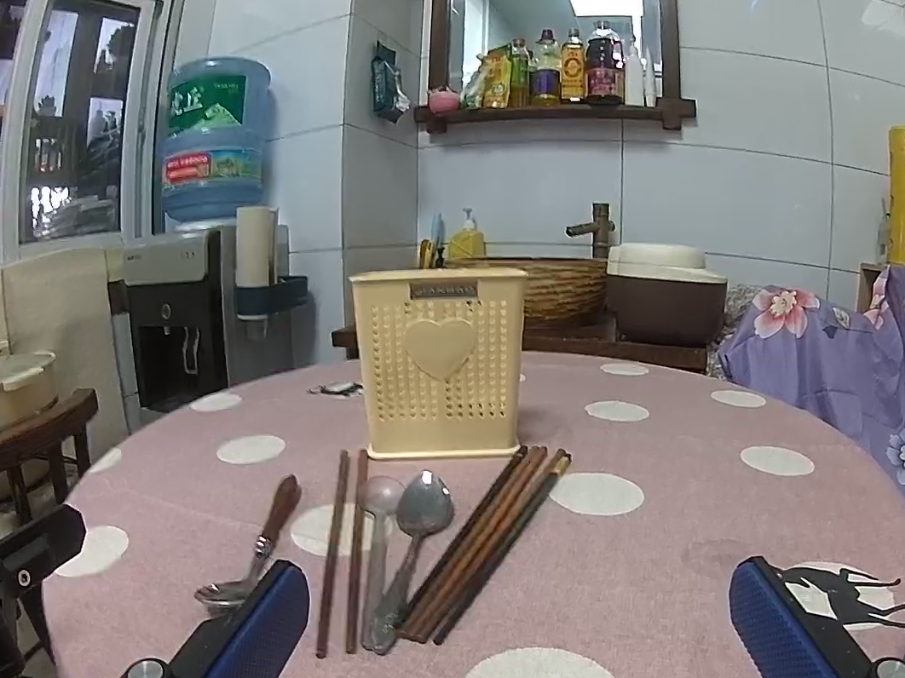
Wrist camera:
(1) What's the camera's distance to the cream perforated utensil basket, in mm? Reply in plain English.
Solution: From the viewpoint of this photo, the cream perforated utensil basket is 409 millimetres away.
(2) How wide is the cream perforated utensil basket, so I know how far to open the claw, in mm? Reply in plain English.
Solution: The width across the cream perforated utensil basket works out to 129 millimetres.
